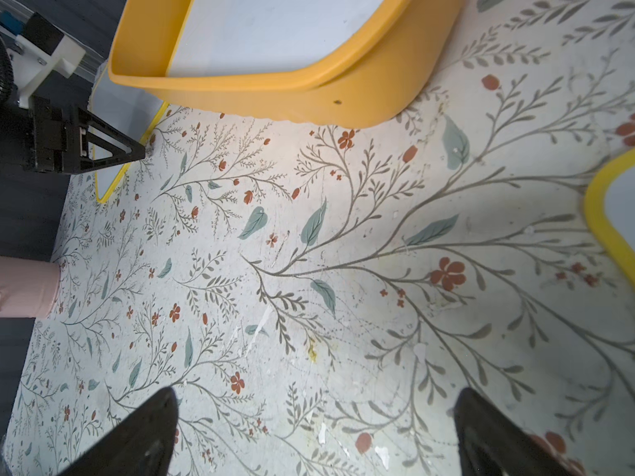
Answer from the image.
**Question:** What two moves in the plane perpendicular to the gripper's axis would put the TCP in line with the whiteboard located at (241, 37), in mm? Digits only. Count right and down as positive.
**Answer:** -71, -131

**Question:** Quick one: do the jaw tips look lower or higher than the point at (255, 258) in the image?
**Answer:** lower

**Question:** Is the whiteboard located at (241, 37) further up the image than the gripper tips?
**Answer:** yes

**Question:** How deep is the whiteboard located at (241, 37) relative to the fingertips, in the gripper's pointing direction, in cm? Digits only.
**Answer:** 23.4

